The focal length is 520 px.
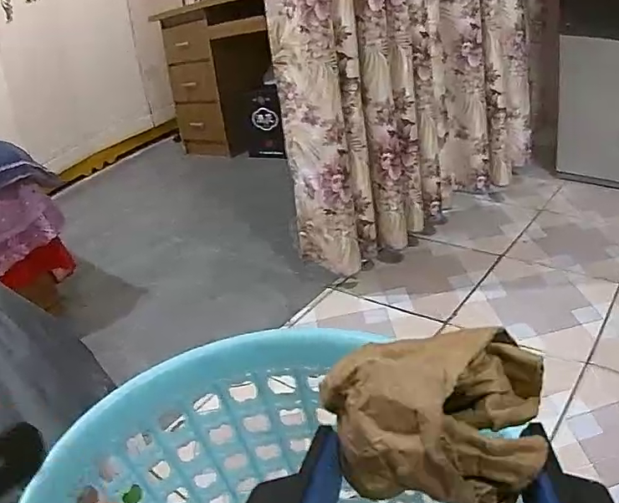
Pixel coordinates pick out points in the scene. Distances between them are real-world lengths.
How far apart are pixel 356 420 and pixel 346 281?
1.170 metres

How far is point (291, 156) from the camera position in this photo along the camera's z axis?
1101 mm

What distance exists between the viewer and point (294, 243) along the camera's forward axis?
59.08 inches

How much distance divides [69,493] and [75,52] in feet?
9.321

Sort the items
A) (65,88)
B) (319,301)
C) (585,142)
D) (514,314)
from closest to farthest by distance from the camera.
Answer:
(514,314) < (319,301) < (585,142) < (65,88)

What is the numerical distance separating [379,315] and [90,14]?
2.467 metres

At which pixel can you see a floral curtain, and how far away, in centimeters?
(391, 71), 109.1 centimeters

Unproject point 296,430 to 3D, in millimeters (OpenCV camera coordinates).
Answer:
(-11, 108, 303)

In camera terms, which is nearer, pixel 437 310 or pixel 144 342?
pixel 437 310

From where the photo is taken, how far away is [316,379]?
286mm

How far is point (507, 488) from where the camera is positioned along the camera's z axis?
88 mm

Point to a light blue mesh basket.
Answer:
(108, 422)

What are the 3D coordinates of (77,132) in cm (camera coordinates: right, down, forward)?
(-131.9, -66.9, 262.6)

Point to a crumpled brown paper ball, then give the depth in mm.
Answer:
(434,422), 92 mm

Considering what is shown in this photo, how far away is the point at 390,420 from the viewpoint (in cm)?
9.8

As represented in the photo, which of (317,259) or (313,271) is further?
(313,271)

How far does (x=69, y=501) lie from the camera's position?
0.741ft

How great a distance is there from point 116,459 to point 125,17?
9.811 ft

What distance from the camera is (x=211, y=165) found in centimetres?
232.3

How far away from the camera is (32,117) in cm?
240.6
